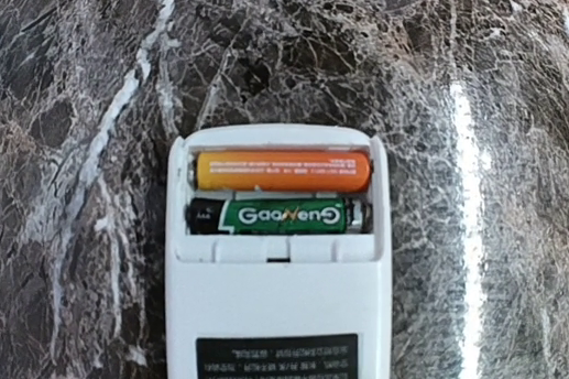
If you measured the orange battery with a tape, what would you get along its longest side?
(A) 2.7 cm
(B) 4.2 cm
B
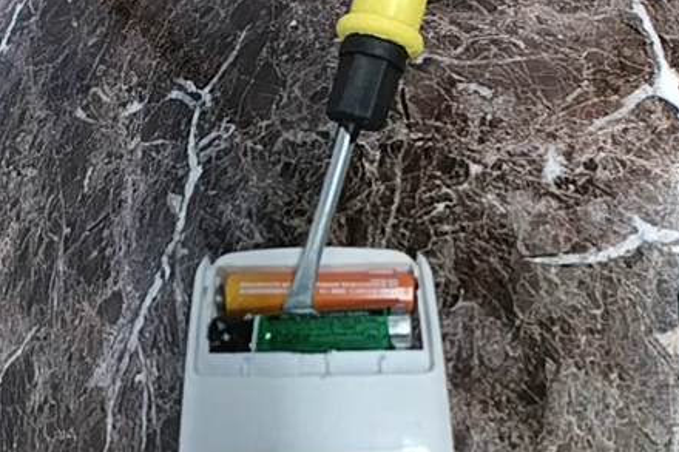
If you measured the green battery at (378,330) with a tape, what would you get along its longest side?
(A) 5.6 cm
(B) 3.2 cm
B
